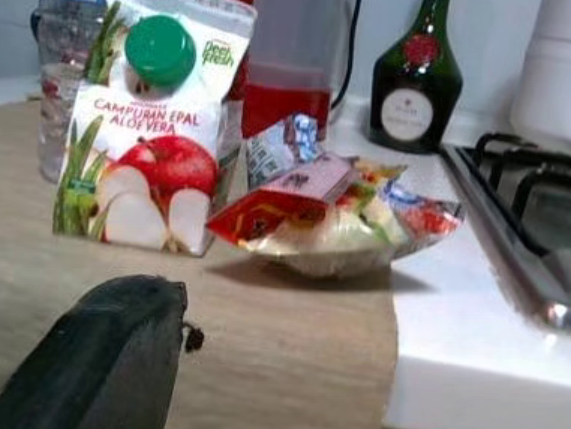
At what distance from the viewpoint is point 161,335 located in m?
0.09

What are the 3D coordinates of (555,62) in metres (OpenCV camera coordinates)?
(0.236, -0.133, 0.517)

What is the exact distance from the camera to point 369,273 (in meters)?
0.29

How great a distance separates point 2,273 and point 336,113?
0.53 m

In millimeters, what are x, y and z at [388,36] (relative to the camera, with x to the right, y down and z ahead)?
(121, -206, 706)

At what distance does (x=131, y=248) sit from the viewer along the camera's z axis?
274 millimetres

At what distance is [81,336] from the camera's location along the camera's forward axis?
0.240ft

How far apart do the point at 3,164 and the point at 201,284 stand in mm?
176

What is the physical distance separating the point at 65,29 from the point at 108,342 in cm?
28.2

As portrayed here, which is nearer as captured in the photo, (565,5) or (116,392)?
(116,392)

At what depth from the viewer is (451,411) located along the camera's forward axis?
0.24 m

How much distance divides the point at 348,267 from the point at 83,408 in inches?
7.83

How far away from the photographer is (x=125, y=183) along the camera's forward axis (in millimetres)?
270

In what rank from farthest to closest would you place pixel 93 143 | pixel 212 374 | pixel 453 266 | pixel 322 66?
pixel 322 66
pixel 453 266
pixel 93 143
pixel 212 374

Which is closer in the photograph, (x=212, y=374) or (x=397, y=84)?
(x=212, y=374)

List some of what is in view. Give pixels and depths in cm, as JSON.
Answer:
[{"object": "juice carton", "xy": [153, 110], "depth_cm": 27.1}]

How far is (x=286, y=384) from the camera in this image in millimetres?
230

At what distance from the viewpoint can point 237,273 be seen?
0.870 ft
